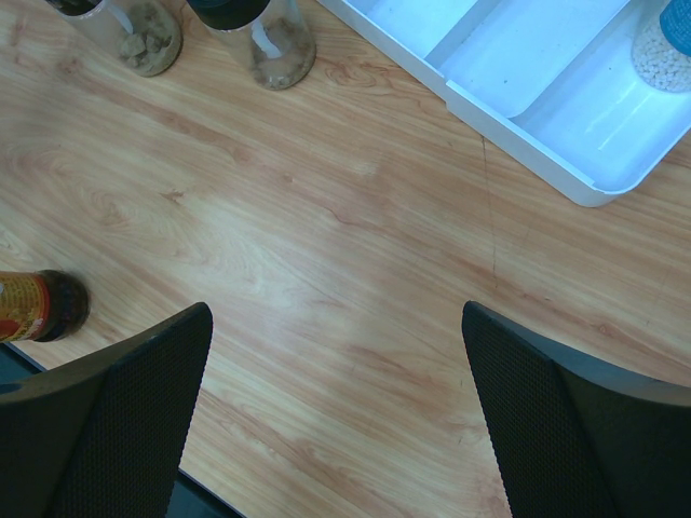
> tool tip to the jar near x=265, y=32, distance please
In centimetres, please. Round it. Reply in plain English.
I estimate 23 cm.
